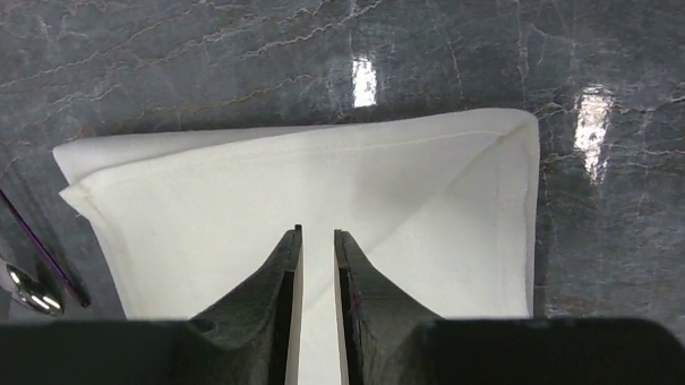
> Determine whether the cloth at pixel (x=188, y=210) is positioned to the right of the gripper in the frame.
No.
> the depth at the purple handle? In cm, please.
About 33.3 centimetres.
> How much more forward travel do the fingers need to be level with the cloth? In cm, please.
6.4 centimetres ahead.
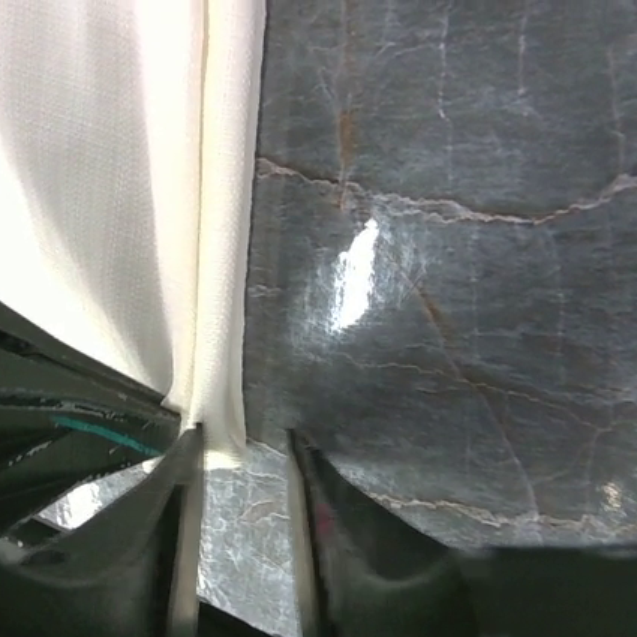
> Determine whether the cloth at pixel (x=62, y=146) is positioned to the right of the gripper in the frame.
No.
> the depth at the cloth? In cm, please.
About 16.0 centimetres.
